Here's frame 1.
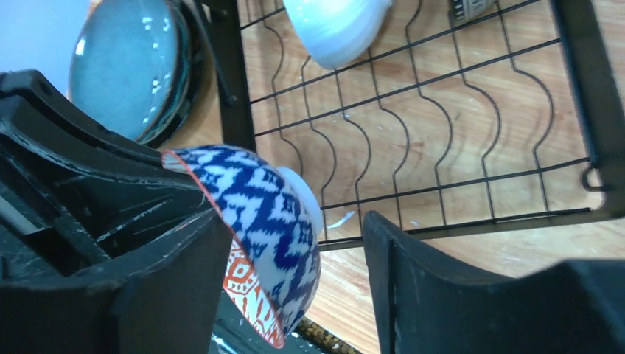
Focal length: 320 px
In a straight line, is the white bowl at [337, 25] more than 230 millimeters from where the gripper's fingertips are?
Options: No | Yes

No

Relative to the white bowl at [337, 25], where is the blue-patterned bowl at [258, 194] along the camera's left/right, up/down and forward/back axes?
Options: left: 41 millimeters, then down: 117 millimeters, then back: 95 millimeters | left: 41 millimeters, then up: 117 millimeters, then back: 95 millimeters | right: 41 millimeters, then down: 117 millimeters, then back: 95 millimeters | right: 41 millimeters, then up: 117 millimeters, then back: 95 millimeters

left: 41 millimeters, then down: 117 millimeters, then back: 95 millimeters

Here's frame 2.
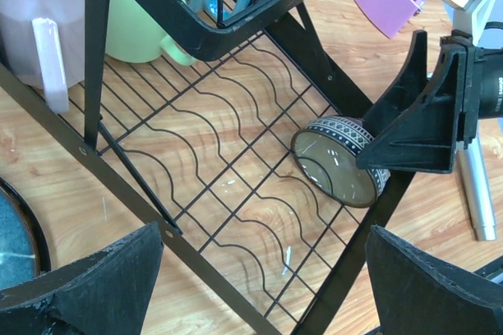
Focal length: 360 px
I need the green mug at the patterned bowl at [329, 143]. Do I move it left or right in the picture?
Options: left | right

right

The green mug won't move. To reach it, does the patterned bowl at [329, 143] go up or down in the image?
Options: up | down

up

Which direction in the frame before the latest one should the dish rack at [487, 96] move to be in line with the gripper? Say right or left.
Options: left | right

left

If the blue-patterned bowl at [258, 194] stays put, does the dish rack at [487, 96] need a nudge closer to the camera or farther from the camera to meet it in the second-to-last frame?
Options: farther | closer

closer

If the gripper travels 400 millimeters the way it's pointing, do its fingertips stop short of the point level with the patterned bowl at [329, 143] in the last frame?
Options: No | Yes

No

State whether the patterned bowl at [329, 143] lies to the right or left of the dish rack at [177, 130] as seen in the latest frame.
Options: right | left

right

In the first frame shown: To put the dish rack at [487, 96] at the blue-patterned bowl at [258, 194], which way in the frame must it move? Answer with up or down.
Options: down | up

down

